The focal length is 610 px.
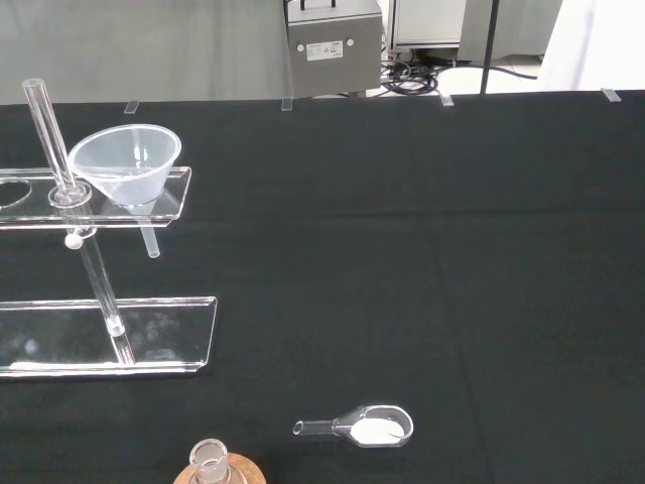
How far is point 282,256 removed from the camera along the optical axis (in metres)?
0.751

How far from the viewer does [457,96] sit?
1.074m

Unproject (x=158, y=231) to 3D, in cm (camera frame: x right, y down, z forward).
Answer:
(-21.3, -1.5, 78.9)

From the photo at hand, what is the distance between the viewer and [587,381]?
60.9 centimetres

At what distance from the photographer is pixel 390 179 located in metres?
0.878

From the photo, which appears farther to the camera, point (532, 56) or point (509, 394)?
point (532, 56)

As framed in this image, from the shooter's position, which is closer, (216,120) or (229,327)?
(229,327)

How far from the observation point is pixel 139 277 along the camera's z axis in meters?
0.721

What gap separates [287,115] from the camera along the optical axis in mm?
1023

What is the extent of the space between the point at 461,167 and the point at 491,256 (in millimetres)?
196

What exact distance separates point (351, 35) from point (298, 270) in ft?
3.901

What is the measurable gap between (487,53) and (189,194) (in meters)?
1.571

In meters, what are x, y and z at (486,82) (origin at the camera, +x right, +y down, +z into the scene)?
(0.588, -0.590, 2.265)

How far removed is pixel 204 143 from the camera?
95.3cm

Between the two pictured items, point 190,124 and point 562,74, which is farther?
point 562,74

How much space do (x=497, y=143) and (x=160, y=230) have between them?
0.521 metres

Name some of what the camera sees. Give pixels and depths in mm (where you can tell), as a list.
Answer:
- small round flask (209, 460): 450 mm
- clear funnel (126, 163)
- transparent funnel stand (102, 332)

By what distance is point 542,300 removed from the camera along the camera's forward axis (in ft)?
2.272
